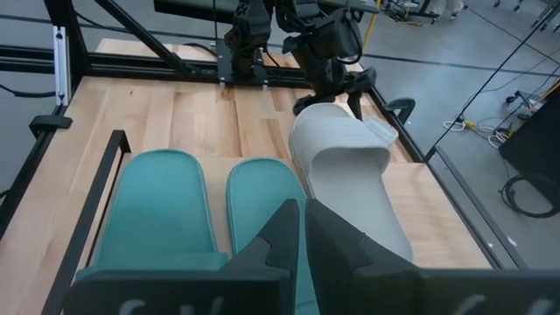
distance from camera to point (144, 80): 65.8 centimetres
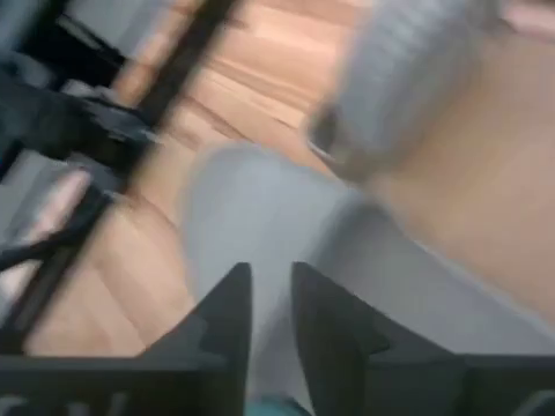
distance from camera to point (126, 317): 48.6 centimetres
